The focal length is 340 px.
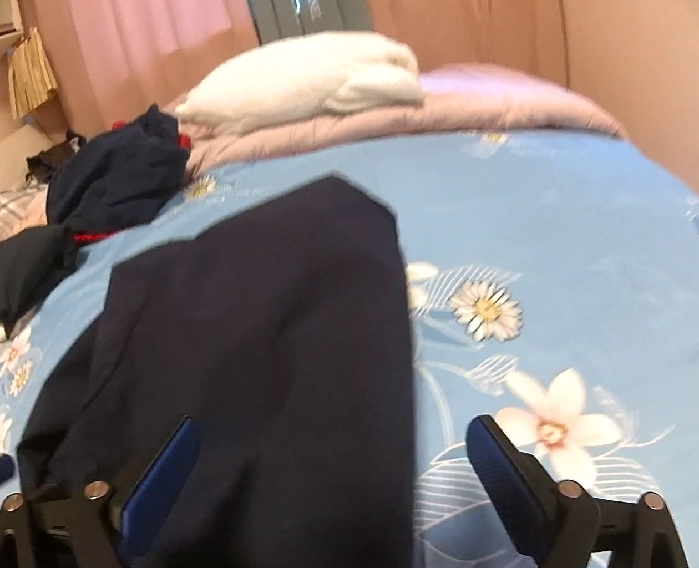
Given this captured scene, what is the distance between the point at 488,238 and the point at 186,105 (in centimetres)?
73.8

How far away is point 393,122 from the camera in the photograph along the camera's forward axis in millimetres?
656

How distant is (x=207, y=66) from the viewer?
1146mm

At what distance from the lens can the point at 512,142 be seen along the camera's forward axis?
0.578 meters

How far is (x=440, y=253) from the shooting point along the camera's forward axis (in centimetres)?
33.9

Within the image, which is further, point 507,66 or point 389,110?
point 507,66

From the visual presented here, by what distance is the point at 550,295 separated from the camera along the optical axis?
0.265 m

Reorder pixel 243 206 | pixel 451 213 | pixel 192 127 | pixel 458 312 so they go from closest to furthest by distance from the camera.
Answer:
pixel 458 312 < pixel 451 213 < pixel 243 206 < pixel 192 127

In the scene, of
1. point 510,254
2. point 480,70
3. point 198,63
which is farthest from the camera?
point 198,63

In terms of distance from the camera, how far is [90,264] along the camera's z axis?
1.723 feet

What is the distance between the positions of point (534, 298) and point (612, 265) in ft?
0.381

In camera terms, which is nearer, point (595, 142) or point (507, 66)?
point (595, 142)

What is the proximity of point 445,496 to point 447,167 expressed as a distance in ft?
1.562

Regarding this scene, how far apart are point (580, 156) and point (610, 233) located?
286 mm

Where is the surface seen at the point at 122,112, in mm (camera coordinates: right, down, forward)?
(-1009, -821, 1172)

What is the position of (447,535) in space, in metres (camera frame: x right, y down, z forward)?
(0.054, 0.130, 0.139)

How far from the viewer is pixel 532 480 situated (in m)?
0.069

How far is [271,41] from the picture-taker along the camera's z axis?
3.587 ft

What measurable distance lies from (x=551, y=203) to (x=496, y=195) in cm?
7.7

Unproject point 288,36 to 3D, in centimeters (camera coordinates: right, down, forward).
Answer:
(-22.5, -99.7, 109.3)

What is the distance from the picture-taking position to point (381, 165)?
1.828ft

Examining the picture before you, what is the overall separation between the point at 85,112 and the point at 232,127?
116.1cm

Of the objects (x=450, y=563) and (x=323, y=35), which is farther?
(x=323, y=35)
